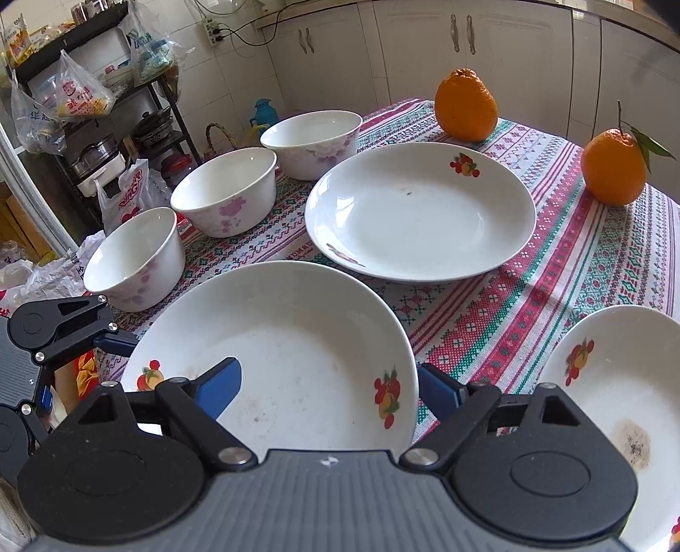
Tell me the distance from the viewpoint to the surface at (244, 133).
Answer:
164.0 cm
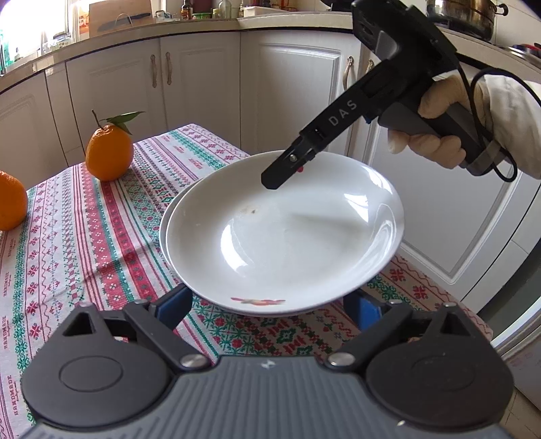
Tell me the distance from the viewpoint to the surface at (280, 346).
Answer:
16.4 cm
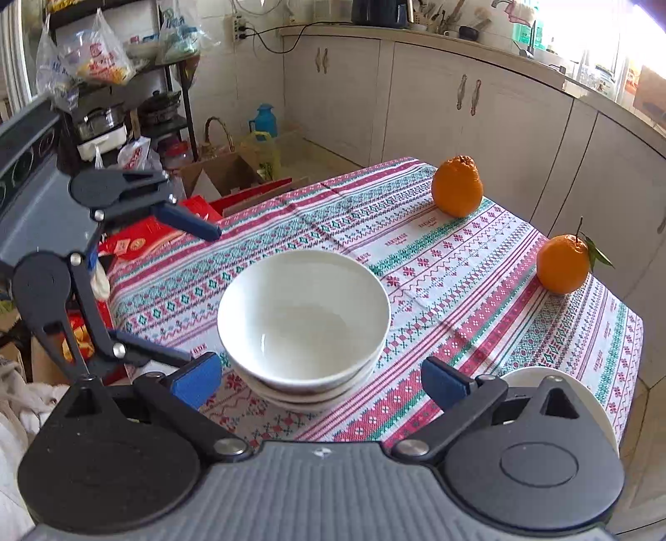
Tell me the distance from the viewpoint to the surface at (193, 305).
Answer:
31.2 cm
